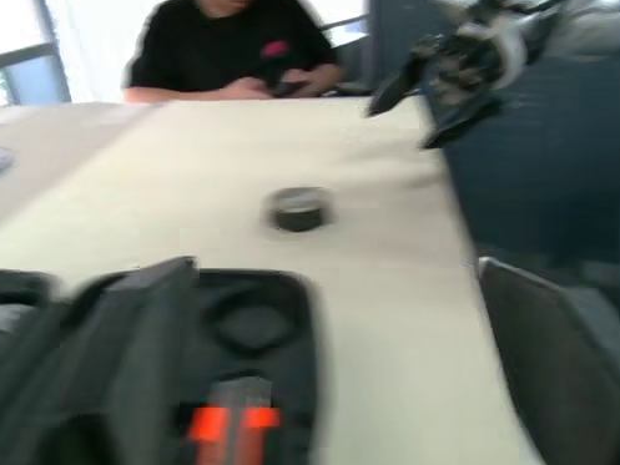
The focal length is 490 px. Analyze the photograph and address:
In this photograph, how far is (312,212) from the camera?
0.394 metres

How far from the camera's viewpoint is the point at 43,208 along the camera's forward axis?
1.481 ft

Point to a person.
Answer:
(231, 30)

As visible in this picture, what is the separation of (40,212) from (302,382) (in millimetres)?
341

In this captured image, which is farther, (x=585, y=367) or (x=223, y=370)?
(x=223, y=370)

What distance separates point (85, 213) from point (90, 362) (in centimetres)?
40.7

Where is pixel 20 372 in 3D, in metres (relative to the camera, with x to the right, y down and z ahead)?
(-0.134, 0.065, 0.222)

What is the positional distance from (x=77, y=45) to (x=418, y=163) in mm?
1235

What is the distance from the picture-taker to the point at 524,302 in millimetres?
87

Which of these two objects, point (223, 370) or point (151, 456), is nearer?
point (151, 456)

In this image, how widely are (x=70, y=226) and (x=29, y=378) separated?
21.6 cm

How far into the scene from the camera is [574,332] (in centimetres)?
7.4

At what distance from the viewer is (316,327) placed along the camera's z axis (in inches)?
9.70

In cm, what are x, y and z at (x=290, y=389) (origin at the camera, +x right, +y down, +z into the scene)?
(-0.9, 6.9, 21.5)

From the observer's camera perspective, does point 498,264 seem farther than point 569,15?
No

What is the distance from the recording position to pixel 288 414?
20.1 centimetres

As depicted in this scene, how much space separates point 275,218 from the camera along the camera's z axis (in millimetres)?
396

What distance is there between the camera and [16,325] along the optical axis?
254mm
